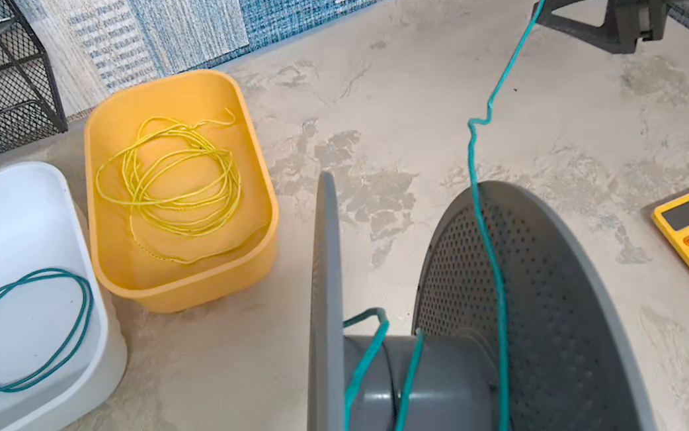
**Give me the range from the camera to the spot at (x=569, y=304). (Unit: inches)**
About 4.1 inches.

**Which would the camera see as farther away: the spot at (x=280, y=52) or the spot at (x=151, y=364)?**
It's the spot at (x=280, y=52).

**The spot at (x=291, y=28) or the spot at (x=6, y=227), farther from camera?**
The spot at (x=291, y=28) is the more distant one.

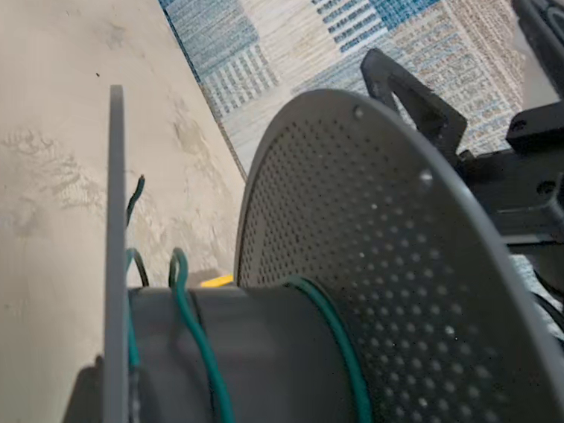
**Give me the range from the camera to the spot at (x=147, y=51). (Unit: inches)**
About 23.2 inches.

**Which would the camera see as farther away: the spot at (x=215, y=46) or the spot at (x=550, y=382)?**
It's the spot at (x=215, y=46).

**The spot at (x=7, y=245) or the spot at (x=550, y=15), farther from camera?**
The spot at (x=7, y=245) is the more distant one.

